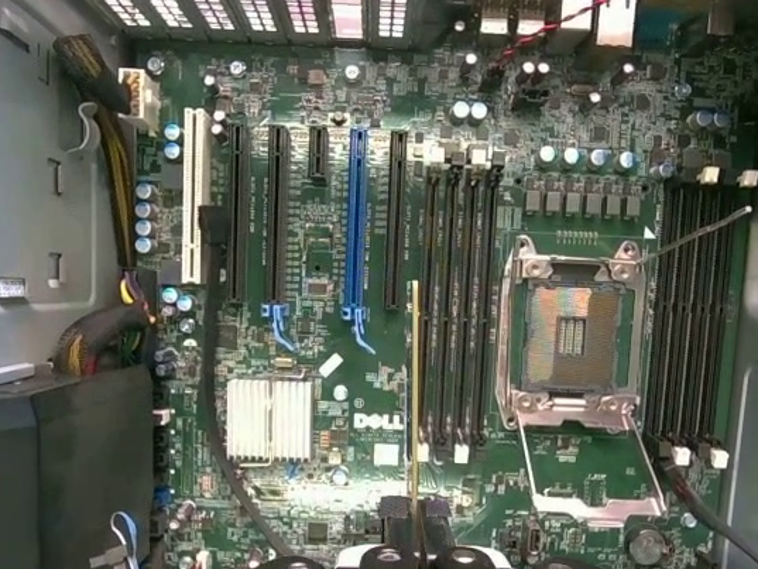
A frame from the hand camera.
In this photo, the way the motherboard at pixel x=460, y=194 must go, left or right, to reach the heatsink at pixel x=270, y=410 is left.
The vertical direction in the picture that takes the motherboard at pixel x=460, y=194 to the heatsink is down.
